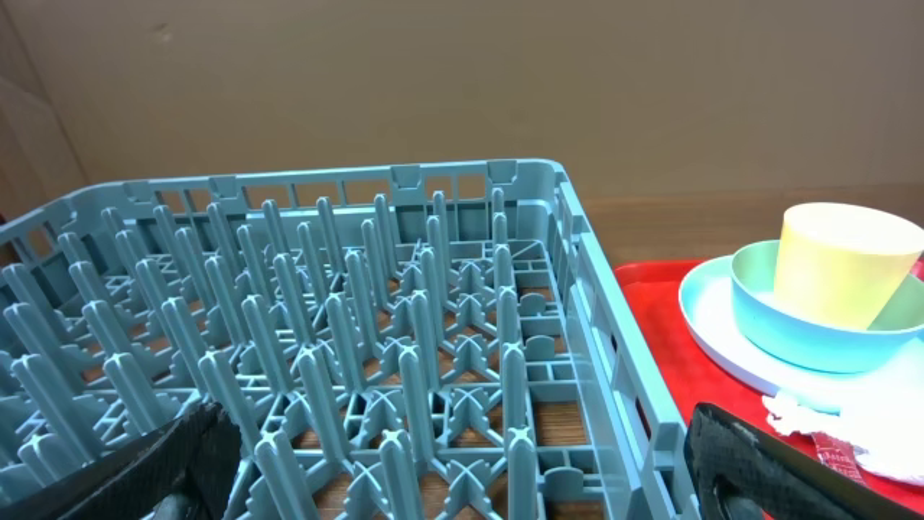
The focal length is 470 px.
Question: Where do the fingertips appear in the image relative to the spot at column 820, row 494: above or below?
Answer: The fingertips appear above the spot at column 820, row 494 in the image.

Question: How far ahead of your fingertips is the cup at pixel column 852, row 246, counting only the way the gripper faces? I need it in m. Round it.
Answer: 0.20 m more.

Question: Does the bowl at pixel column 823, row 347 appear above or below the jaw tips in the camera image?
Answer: The bowl at pixel column 823, row 347 appears above the jaw tips in the camera image.

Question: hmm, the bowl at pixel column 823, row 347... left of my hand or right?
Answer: Right!

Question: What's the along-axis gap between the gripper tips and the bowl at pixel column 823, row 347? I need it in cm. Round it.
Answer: The bowl at pixel column 823, row 347: 17 cm.

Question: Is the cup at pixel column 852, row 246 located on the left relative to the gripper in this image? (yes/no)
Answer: no

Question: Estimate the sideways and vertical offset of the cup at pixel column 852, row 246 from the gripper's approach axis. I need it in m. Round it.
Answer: Go 0.25 m right and 0.05 m down.

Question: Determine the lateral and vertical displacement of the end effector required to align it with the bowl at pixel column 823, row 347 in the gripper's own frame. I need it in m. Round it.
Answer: Go 0.23 m right and 0.11 m down.

